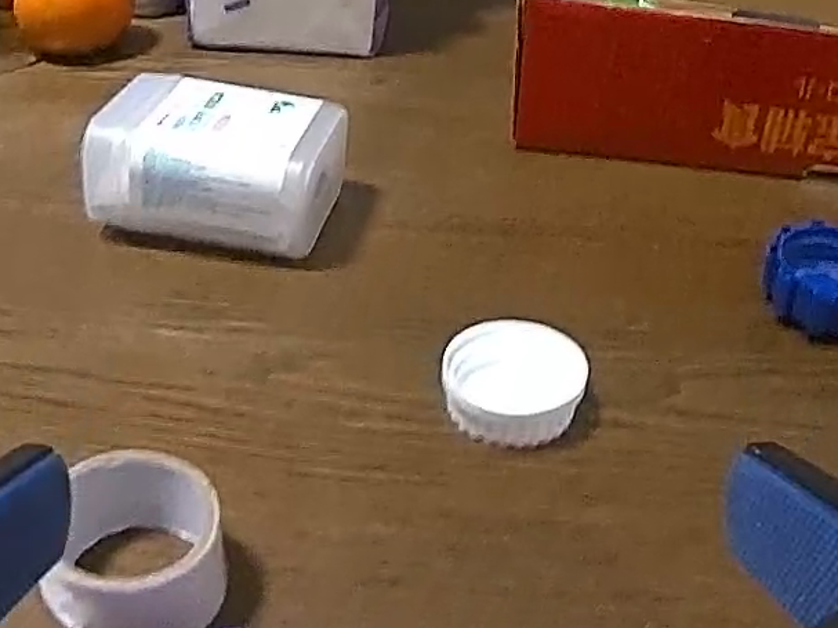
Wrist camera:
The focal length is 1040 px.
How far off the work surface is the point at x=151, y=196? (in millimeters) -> ~23mm
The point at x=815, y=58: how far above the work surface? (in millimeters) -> ~59mm
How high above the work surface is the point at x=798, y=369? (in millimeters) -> ~0mm
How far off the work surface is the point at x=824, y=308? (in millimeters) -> ~16mm
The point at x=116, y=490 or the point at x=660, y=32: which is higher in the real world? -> the point at x=660, y=32
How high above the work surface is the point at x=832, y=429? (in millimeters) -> ~0mm
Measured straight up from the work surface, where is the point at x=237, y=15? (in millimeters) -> ~20mm
